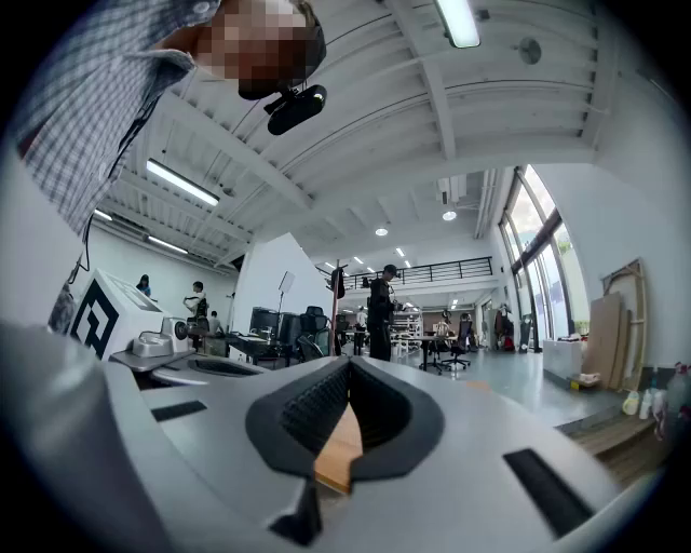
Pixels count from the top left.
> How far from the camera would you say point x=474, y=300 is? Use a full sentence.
Measured from the camera, point x=474, y=300 is 515.3 cm away.
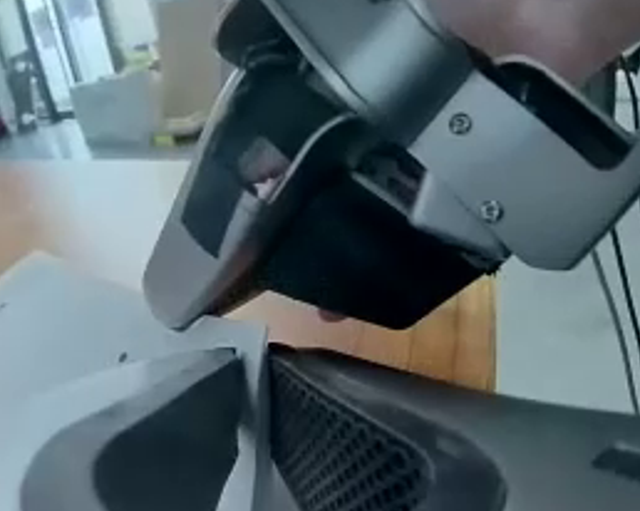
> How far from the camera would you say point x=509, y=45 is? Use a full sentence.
Measured from the camera, point x=509, y=45 is 10.8 cm away.
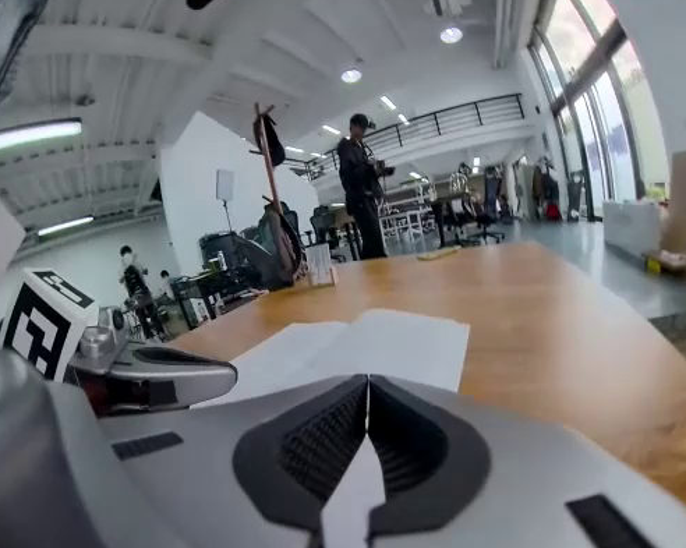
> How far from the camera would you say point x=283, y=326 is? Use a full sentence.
Measured from the camera, point x=283, y=326 is 44.3 cm away.
